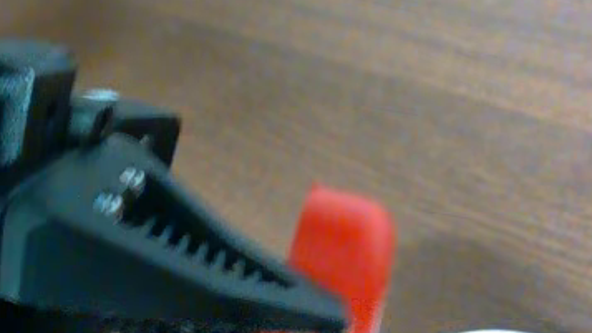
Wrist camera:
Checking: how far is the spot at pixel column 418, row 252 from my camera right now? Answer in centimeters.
38.1 centimeters
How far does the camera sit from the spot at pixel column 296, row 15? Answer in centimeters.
53.1 centimeters
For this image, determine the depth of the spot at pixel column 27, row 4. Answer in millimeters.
674 millimeters
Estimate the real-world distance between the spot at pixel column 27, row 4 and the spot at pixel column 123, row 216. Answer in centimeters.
67.3 centimeters
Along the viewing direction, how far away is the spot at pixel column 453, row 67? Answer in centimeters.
45.6 centimeters
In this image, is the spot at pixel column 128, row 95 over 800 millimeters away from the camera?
no
